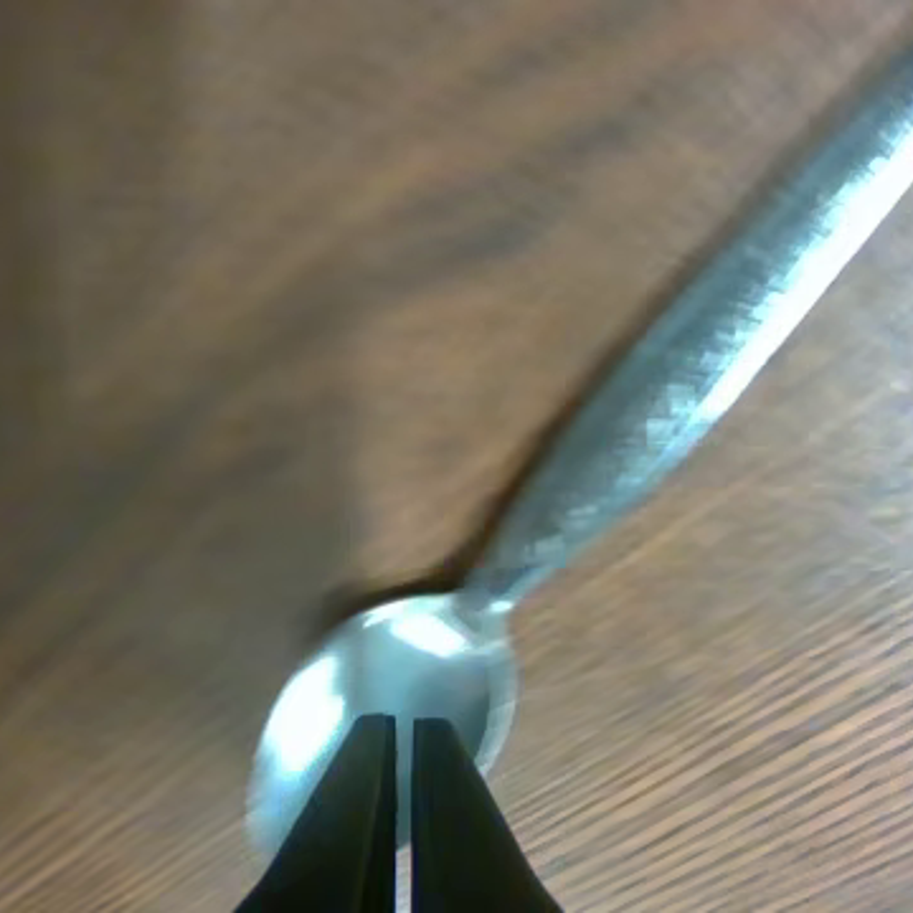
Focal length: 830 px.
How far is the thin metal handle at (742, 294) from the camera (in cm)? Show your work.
Actual span ≈ 1.2 cm
Opposite edges: (708, 265), (790, 333)
Apparent span = √((790 − 708)² + (333 − 265)²) = 107 px
Distance from the camera = focal length × actual span ÷ apparent span = 830 × 1.2 ÷ 107 = 9.3 cm
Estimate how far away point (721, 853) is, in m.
0.12
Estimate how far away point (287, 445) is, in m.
0.11
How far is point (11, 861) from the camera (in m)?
0.14
